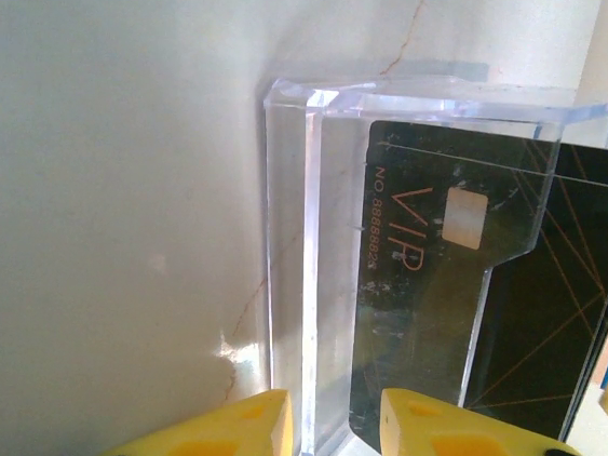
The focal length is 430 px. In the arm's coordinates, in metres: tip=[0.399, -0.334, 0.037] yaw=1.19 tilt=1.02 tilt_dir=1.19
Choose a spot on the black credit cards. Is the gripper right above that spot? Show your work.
Black credit cards: pixel (447, 306)
Spot straight below the gripper: (305, 395)
Error right in the picture ≈ 0.014 m
Error up in the picture ≈ 0.025 m
Picture right, in the arm's axes = (cos(yaw), sin(yaw)) = (cos(1.19), sin(1.19)) = (0.372, 0.928)
Picture up, in the arm's axes = (-sin(yaw), cos(yaw)) = (-0.928, 0.372)
Move = error right × picture right + error up × picture up = 0.014 × (0.372, 0.928) + 0.025 × (-0.928, 0.372) = (-0.018, 0.022) m
Goal = tip + move = (0.399, -0.334) + (-0.018, 0.022) = (0.381, -0.312) m
Distance to move = √((-0.018)² + 0.022²) = 0.028 m
Lined up (within 0.02 m)? 0.028 ≥ 0.02, so no
